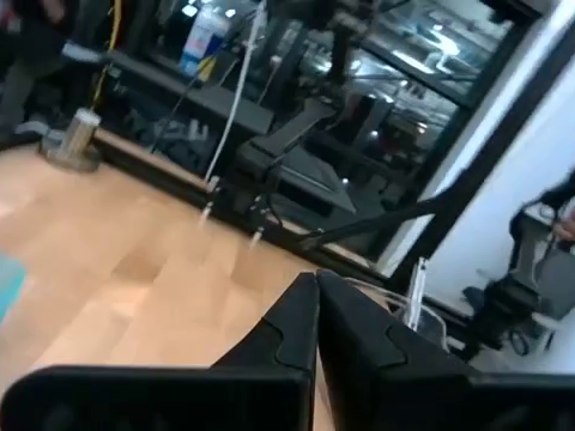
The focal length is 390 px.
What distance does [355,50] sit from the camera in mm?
607

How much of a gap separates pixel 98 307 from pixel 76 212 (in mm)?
194

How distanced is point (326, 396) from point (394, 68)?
154.15 inches

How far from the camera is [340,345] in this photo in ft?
0.245

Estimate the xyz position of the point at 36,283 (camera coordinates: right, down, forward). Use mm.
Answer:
(-253, 68, 374)

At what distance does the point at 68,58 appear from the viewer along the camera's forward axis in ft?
5.757

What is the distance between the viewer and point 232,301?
529 millimetres

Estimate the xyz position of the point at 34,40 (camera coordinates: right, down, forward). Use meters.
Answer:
(-1.155, -0.801, 1.700)

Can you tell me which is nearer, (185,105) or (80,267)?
(80,267)

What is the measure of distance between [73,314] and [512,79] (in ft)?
13.519

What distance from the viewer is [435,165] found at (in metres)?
3.989

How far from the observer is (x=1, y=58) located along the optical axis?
2.720 metres

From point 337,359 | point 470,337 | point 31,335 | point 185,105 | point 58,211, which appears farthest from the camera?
point 185,105

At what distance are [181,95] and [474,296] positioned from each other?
3076 millimetres

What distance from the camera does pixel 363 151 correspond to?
4.062m

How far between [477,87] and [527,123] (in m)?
3.566

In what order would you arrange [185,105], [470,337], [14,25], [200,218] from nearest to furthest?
[200,218]
[470,337]
[185,105]
[14,25]

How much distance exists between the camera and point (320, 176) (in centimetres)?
124.1

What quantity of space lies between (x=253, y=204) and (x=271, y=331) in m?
0.694

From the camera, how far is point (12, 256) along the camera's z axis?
38.7 centimetres

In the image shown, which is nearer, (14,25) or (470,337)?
(470,337)

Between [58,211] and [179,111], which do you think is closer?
[58,211]

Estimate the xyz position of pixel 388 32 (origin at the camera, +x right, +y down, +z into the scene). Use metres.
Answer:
(0.972, -1.765, 3.799)
